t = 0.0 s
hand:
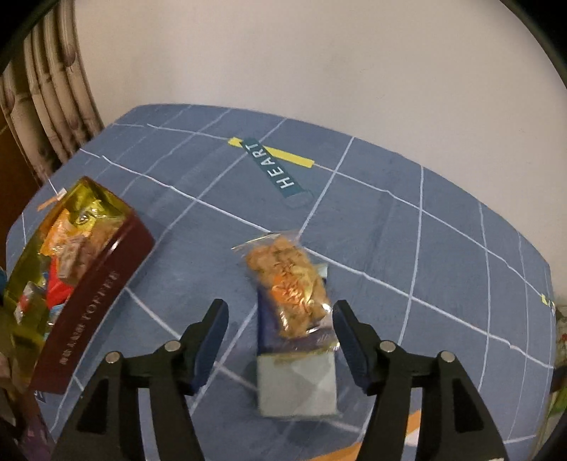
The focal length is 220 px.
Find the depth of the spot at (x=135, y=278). 17.9cm
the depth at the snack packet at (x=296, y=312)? 13.4cm
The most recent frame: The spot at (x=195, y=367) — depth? 6.5cm
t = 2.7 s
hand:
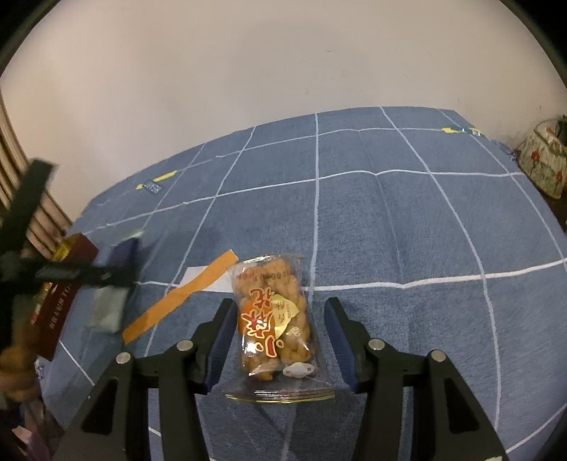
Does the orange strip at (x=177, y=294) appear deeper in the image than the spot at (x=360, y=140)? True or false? false
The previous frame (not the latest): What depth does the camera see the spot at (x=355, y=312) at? 16.7cm
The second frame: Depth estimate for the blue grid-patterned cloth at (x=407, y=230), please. 14.3cm
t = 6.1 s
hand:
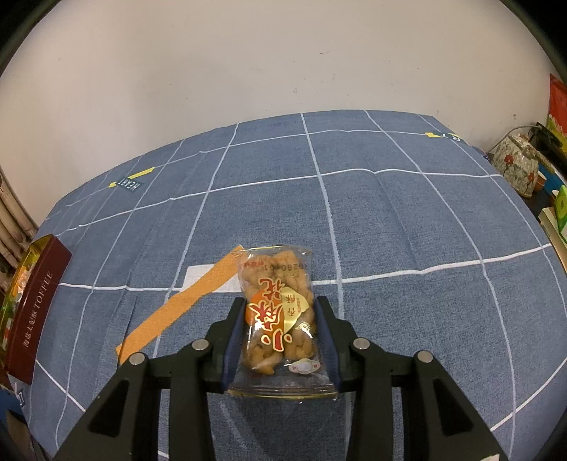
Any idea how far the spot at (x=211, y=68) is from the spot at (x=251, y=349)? 44.5cm
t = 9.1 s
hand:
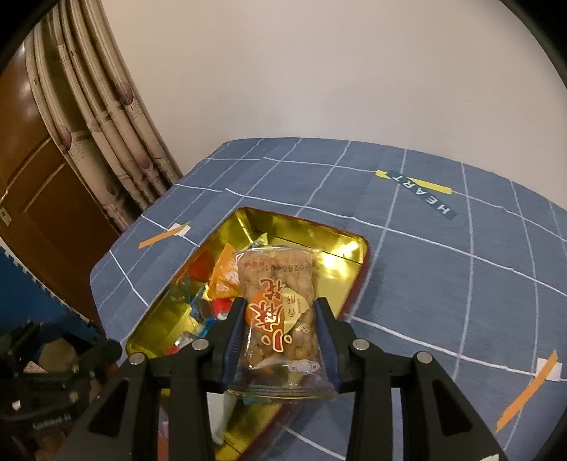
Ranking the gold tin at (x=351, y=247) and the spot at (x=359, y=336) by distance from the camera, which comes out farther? the gold tin at (x=351, y=247)
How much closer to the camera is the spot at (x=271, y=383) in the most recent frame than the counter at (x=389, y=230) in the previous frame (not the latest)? 6.2cm
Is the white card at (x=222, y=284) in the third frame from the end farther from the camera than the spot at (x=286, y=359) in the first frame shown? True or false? true
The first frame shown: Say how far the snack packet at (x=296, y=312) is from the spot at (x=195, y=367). 8.0cm
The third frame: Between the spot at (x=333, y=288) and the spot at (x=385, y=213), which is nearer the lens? the spot at (x=333, y=288)
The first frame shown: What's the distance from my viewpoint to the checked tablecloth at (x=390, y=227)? 21.6cm
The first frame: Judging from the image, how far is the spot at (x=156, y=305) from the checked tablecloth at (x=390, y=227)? 24.6cm
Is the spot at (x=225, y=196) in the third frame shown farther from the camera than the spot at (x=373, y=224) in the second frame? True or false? true
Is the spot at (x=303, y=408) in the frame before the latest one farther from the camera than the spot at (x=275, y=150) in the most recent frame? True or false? false
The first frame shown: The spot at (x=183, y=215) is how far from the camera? 22.2cm
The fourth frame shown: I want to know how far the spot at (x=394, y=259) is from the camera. 22.3cm
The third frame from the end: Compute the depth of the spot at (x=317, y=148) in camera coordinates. 26.2cm
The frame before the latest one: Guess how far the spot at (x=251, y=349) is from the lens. 9.9cm
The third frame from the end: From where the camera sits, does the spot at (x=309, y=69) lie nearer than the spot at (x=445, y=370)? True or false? false
